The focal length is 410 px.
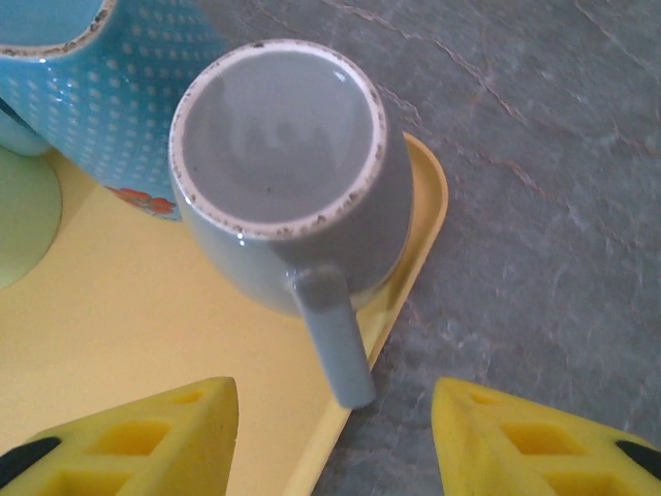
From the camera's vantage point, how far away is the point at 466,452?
72mm

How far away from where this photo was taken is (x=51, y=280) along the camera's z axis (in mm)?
196

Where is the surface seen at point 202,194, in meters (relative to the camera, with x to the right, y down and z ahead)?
(-0.031, -0.012, 0.094)

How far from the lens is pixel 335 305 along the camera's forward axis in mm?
108

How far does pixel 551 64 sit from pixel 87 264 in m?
0.26

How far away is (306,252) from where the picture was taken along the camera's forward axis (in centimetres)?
9.4

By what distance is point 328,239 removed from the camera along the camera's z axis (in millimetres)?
93

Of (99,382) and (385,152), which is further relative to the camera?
(99,382)

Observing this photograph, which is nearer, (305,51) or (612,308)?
(305,51)

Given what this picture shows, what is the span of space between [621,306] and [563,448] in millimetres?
150

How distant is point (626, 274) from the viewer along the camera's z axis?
187 mm

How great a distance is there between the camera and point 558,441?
6.8 centimetres

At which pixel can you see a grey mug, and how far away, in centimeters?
(279, 134), 9.6 centimeters

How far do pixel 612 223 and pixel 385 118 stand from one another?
0.517ft

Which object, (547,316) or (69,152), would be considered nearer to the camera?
(69,152)

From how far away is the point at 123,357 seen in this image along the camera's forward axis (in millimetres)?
186

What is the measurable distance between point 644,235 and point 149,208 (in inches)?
9.09

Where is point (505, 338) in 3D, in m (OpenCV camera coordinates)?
(0.078, 0.043, 0.183)
